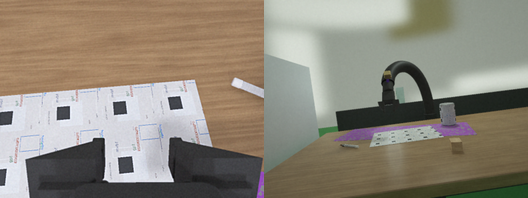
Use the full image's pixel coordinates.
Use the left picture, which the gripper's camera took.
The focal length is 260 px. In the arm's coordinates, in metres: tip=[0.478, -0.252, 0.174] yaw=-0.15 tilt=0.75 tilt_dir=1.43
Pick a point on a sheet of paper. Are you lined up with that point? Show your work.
Sheet of paper: pixel (84, 118)
Spot straight below the gripper: (131, 181)
Offset right in the picture ~ -0.053 m
Offset up in the picture ~ 0.070 m
Picture right, in the arm's axes = (cos(yaw), sin(yaw)) = (cos(-0.15), sin(-0.15)) = (0.989, -0.149)
Picture up, in the arm's axes = (-sin(yaw), cos(yaw)) = (0.149, 0.989)
Move = offset right * picture right + offset up * picture up = -0.053 * (0.989, -0.149) + 0.070 * (0.149, 0.989) = (-0.042, 0.077) m
Target = tip + move = (0.478, -0.252) + (-0.042, 0.077) = (0.436, -0.175) m
Length of the move = sqrt((-0.042)**2 + 0.077**2) = 0.088 m
Lined up (within 0.02 m)? 0.088 >= 0.02, so no
